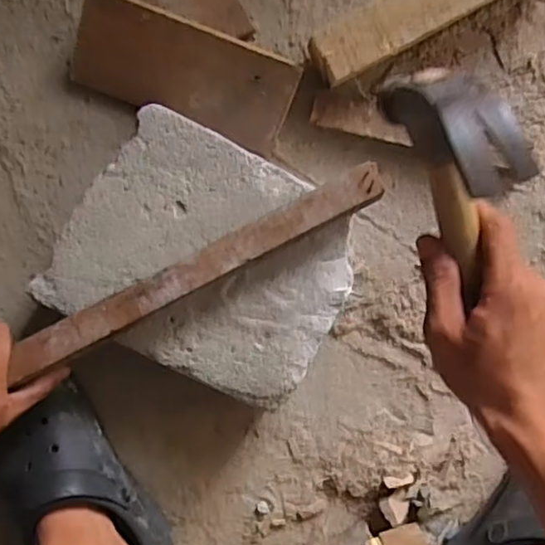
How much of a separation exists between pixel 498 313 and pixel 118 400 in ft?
1.305

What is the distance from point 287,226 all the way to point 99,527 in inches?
12.17

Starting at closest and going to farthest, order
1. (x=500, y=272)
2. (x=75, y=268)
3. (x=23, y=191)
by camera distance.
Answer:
(x=500, y=272), (x=75, y=268), (x=23, y=191)

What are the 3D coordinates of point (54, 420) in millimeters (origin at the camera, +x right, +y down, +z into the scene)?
(-195, 132, 541)

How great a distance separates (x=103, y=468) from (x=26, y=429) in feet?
0.254

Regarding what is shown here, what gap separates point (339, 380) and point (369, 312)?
0.075 metres

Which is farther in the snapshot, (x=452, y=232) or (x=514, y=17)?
(x=514, y=17)

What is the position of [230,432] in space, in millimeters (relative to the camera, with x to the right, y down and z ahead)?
(-43, 162, 618)

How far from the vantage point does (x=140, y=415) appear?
2.028ft

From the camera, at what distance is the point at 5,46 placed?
0.584 metres

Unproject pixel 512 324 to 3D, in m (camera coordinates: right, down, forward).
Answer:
(0.137, 0.030, 0.355)

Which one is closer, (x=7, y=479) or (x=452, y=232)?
(x=452, y=232)

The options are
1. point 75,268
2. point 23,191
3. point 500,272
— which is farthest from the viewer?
point 23,191

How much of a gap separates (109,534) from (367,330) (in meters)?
0.306

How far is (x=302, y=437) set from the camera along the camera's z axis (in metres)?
0.622

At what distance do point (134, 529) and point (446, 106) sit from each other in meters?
0.454

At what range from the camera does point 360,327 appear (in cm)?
61.6

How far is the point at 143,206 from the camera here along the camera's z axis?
53.1 cm

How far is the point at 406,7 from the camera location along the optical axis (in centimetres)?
54.5

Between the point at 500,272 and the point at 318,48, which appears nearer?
the point at 500,272

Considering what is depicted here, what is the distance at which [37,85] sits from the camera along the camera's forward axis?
0.589 metres

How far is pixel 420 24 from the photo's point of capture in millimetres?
547

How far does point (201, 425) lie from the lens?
620mm
